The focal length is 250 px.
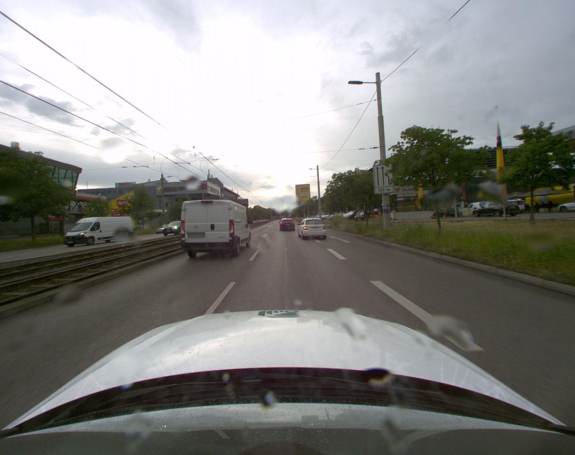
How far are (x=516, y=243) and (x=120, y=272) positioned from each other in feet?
35.3

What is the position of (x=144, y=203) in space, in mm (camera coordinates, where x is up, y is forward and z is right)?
(4071, 42336, -25071)

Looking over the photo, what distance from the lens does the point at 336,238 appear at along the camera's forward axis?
1734 cm

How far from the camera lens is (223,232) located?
8529 mm

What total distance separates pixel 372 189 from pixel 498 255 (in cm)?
1320

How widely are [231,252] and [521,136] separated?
18.6 metres

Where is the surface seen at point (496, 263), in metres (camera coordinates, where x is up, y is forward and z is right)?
(-0.91, 6.85, 5.42)

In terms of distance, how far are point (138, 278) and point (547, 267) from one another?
377 inches

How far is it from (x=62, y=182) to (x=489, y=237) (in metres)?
37.1

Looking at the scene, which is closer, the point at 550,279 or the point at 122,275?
the point at 550,279

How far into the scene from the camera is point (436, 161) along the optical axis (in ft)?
34.1

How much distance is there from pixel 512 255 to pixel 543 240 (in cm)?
71

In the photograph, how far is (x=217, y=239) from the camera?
8.52 metres

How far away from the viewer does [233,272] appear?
6.99 meters

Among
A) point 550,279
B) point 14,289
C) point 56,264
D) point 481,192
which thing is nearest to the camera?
point 550,279

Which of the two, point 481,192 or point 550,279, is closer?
point 550,279

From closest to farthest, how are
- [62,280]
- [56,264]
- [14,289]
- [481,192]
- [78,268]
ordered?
[14,289], [62,280], [78,268], [56,264], [481,192]

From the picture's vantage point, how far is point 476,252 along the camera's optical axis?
25.8 ft

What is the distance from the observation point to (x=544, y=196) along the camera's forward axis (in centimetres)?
3449

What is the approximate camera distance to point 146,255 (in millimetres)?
11609

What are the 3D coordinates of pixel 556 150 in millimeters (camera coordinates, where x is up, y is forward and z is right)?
(4170, 14142, 14571)

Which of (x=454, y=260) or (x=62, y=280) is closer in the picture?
(x=62, y=280)

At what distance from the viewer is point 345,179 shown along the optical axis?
20766 mm
